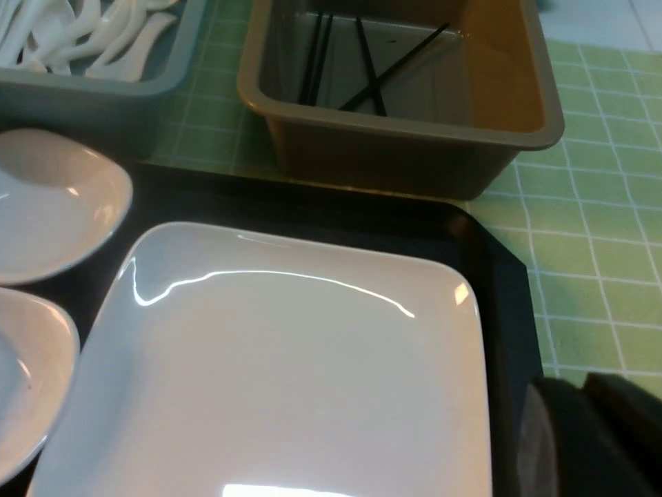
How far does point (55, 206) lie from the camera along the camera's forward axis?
45.8cm

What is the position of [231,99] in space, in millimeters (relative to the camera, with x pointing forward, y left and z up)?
(567, 89, 134)

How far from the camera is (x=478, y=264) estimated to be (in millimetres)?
449

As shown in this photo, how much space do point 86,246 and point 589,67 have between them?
52.5 cm

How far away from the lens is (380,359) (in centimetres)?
40.0

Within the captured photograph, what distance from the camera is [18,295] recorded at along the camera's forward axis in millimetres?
383

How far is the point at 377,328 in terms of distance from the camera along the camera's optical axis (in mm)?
414

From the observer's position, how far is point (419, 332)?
1.357 ft

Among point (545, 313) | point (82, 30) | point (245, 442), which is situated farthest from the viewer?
point (82, 30)

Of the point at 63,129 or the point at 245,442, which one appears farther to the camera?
the point at 63,129

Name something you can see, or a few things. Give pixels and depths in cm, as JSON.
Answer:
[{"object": "plate", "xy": [281, 366], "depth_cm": 39.4}]

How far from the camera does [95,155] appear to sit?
0.46 meters

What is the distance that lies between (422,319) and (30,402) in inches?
9.62

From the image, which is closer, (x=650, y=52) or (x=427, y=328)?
(x=427, y=328)

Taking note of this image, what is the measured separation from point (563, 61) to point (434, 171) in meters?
0.28

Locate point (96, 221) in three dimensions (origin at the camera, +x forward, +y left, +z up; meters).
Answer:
(0.445, 0.164, 0.019)

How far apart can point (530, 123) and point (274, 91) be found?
8.07 inches

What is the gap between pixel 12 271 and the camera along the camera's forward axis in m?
0.41
